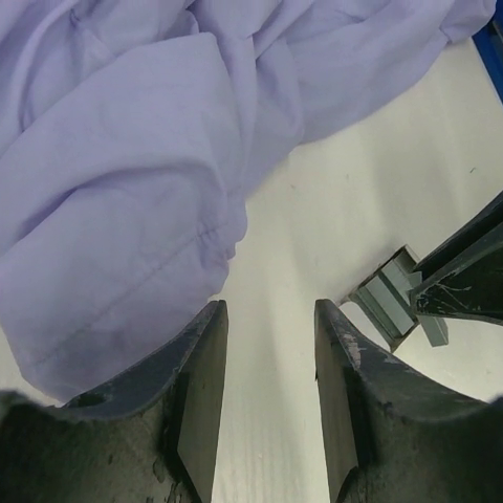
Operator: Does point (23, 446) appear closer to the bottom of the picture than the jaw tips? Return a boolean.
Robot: True
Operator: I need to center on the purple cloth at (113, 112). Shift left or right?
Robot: left
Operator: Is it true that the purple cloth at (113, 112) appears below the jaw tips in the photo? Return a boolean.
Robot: False
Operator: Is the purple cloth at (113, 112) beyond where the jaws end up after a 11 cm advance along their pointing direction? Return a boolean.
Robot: False
